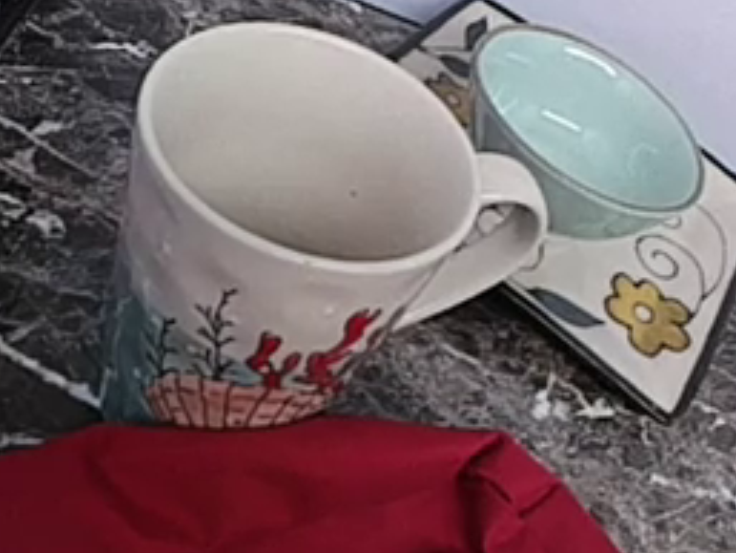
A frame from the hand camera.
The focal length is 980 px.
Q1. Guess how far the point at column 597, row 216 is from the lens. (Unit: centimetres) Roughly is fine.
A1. 41 cm.

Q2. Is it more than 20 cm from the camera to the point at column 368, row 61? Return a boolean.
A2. True

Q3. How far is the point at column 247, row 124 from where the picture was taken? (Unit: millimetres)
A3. 291 mm.

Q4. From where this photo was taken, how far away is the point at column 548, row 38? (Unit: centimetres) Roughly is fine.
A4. 47 cm.

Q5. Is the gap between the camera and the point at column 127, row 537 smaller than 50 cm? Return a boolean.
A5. True

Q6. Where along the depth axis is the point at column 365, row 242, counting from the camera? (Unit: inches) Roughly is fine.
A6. 12 in.

